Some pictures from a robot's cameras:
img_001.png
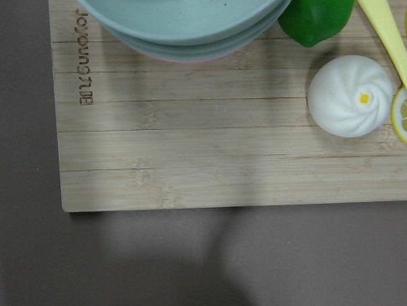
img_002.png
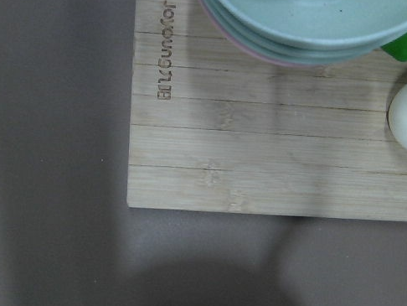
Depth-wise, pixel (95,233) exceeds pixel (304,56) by 12 cm.
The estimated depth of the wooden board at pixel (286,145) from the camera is 30 cm.
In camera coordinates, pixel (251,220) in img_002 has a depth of 32 cm.
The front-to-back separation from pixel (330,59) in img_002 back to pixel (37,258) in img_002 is 12 cm.
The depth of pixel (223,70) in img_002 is 29 cm.
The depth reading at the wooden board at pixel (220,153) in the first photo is 31 cm.
